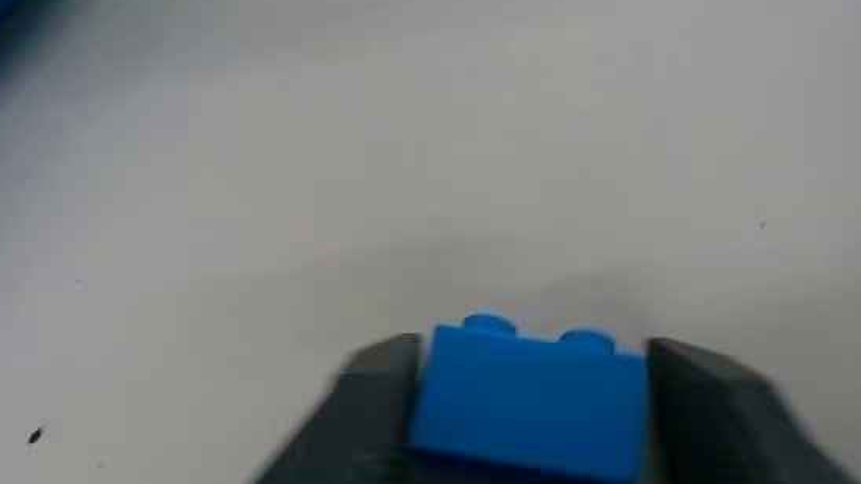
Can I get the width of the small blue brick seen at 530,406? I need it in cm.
2.0 cm.
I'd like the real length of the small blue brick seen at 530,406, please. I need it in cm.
3.2 cm.
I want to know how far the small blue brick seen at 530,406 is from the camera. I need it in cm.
8.9 cm.
